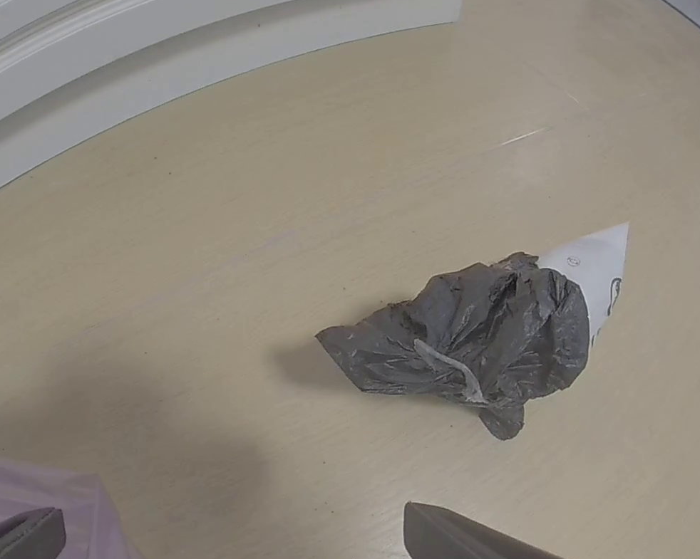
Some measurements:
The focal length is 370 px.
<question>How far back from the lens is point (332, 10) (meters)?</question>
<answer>0.433 meters</answer>
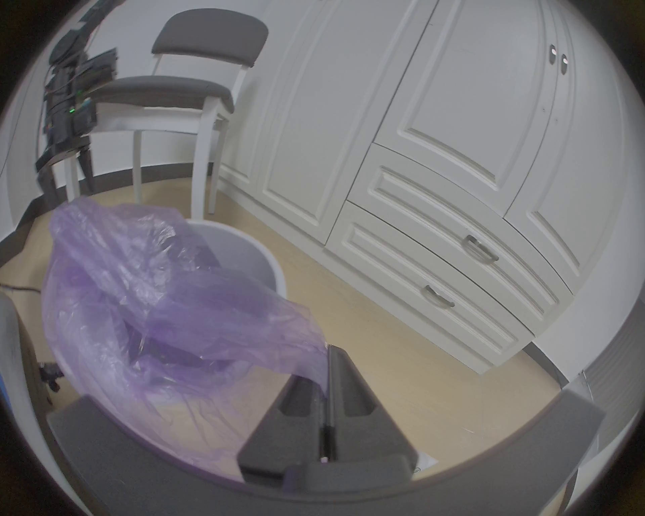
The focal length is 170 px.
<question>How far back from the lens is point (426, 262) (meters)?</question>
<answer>0.453 meters</answer>
